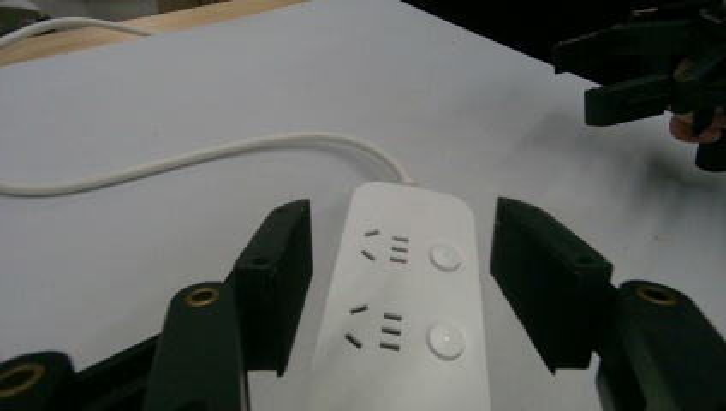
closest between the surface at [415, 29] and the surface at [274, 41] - The surface at [274, 41]
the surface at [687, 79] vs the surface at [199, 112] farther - The surface at [199, 112]
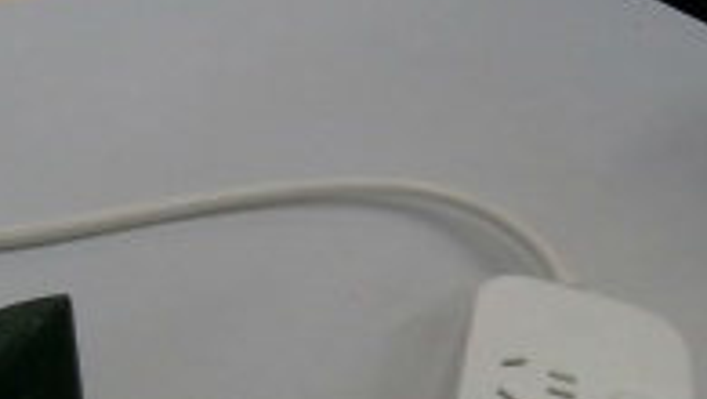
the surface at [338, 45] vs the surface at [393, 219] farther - The surface at [338, 45]
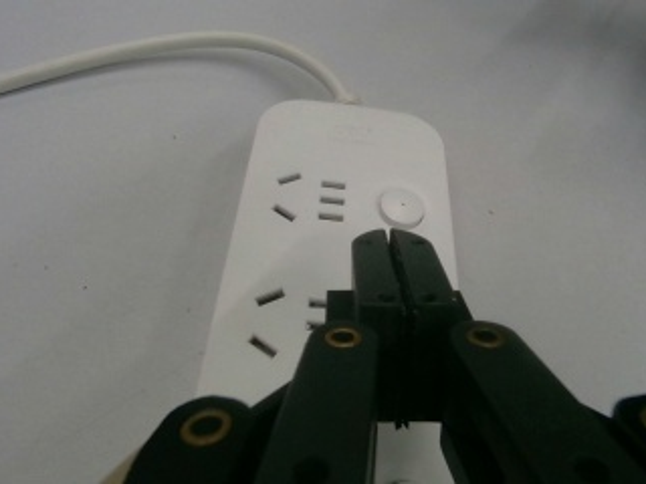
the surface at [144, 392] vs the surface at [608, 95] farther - The surface at [608, 95]
